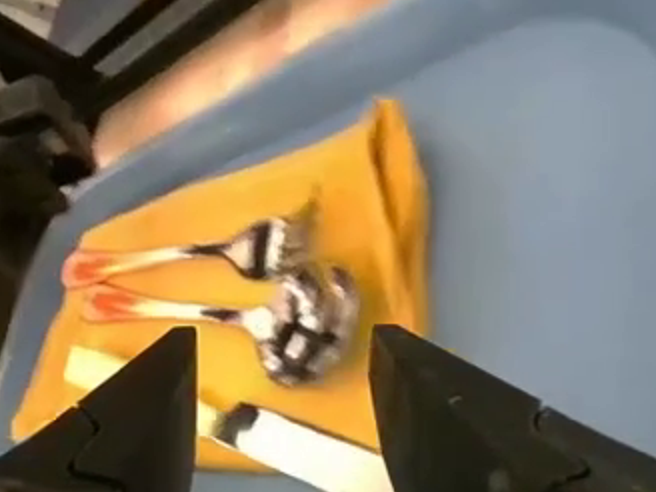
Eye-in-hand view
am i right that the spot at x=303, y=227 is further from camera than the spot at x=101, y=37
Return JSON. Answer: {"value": false}
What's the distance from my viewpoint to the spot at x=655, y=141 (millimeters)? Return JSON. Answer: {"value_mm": 171}
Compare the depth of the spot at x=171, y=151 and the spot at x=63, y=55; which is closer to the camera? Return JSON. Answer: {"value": "spot at x=171, y=151"}
